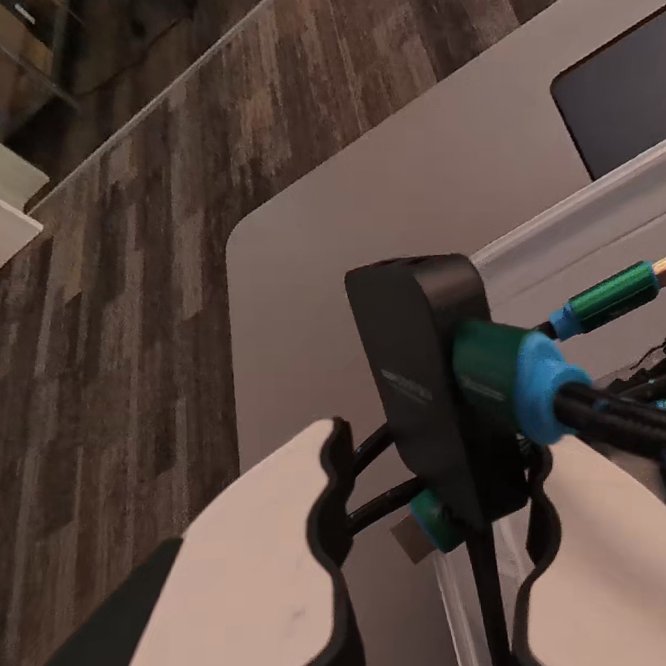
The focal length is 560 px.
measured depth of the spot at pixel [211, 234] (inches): 83.0
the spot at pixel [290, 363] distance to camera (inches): 15.9
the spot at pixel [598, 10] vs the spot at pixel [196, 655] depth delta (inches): 12.3
